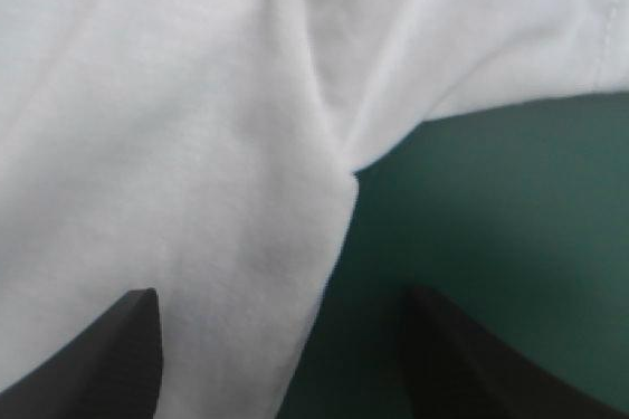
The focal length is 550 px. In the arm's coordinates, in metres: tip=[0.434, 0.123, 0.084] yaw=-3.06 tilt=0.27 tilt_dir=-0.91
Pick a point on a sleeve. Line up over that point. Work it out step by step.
Sleeve: at (426, 29)
Where the gripper would land: (277, 323)
Offset right in the picture ≈ 0.028 m
Offset up in the picture ≈ 0.064 m
Picture right, in the arm's axes = (cos(yaw), sin(yaw)) = (cos(-3.06), sin(-3.06)) = (-0.997, -0.082)
Picture up, in the arm's axes = (-sin(yaw), cos(yaw)) = (0.082, -0.997)
Move = offset right × picture right + offset up × picture up = 0.028 × (-0.997, -0.082) + 0.064 × (0.082, -0.997) = (-0.023, -0.066) m
Goal = tip + move = (0.434, 0.123) + (-0.023, -0.066) = (0.411, 0.057) m
Length of the move = √((-0.023)² + (-0.066)²) = 0.070 m
Lined up before the move (within 0.02 m)? 0.070 ≥ 0.02, so no
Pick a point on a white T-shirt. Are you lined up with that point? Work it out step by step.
White T-shirt: at (145, 113)
Where the gripper would land: (277, 323)
Offset right in the picture ≈ -0.031 m
Offset up in the picture ≈ 0.046 m
Picture right, in the arm's axes = (cos(yaw), sin(yaw)) = (cos(-3.06), sin(-3.06)) = (-0.997, -0.082)
Picture up, in the arm's axes = (-sin(yaw), cos(yaw)) = (0.082, -0.997)
Move = offset right × picture right + offset up × picture up = -0.031 × (-0.997, -0.082) + 0.046 × (0.082, -0.997) = (0.035, -0.043) m
Goal = tip + move = (0.434, 0.123) + (0.035, -0.043) = (0.469, 0.080) m
Length of the move = √(0.035² + (-0.043)²) = 0.055 m
Lined up (within 0.02 m)? 0.055 ≥ 0.02, so no
